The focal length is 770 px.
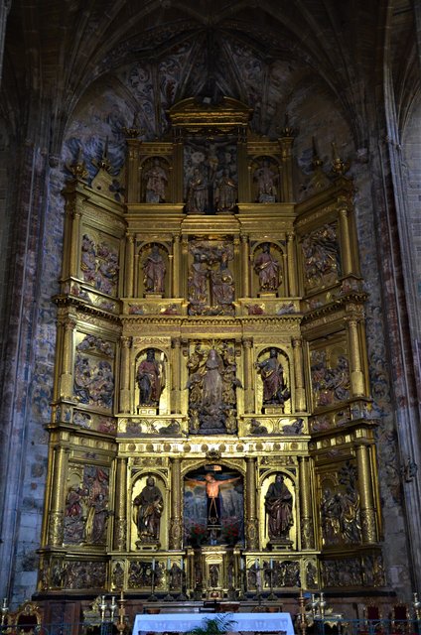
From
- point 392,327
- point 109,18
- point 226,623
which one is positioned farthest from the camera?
point 109,18

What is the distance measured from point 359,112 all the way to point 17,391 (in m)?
11.7

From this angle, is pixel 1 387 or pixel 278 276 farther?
pixel 278 276

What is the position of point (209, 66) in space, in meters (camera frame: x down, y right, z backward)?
(-7.83, -0.05, -24.05)

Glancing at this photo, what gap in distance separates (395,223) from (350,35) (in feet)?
19.2

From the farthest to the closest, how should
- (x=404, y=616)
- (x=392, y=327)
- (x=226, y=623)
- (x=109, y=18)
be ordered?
(x=109, y=18) > (x=392, y=327) > (x=404, y=616) > (x=226, y=623)

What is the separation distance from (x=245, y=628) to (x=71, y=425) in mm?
7702

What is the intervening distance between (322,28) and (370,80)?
2.20 meters

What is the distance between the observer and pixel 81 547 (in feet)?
59.6

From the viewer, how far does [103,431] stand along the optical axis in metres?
19.7

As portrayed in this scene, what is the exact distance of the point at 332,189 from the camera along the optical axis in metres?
21.1

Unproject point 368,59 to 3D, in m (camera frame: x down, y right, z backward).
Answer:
(-7.04, 4.31, -20.94)

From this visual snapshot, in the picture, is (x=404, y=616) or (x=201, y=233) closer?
(x=404, y=616)

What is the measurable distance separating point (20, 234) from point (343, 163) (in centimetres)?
878

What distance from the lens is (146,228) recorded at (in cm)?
2217

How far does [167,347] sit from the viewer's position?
21.0 m

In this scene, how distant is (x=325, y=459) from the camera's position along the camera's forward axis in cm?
1925

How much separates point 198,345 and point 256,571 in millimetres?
6191

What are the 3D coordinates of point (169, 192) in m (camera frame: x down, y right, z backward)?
(-3.72, -1.23, -22.98)

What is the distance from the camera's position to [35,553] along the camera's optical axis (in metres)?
17.3

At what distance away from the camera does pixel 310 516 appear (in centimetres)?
1898

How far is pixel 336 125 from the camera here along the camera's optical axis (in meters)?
22.3
